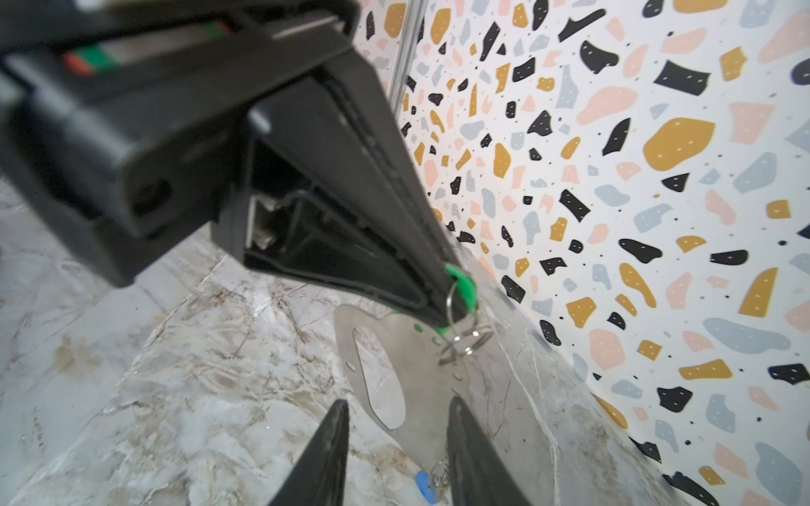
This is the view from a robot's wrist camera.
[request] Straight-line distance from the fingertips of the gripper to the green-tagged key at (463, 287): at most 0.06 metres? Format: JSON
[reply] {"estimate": true}
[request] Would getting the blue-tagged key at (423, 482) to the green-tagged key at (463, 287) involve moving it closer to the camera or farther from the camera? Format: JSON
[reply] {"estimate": "closer"}
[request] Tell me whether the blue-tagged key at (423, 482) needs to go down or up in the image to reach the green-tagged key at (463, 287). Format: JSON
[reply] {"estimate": "up"}
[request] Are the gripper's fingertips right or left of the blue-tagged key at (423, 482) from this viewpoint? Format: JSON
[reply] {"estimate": "left"}
